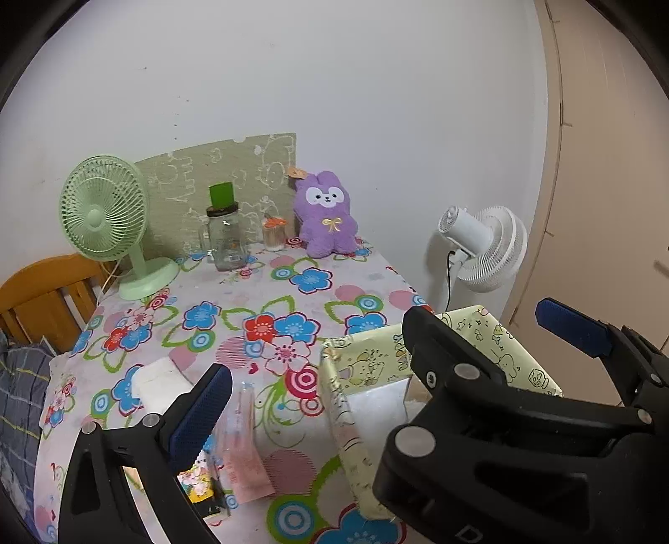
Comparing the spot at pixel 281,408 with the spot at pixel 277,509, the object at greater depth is the spot at pixel 281,408.
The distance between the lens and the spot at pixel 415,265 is 89.6 cm.
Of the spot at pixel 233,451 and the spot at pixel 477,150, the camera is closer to the spot at pixel 233,451.
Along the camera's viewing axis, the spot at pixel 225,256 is 51.8 cm out.
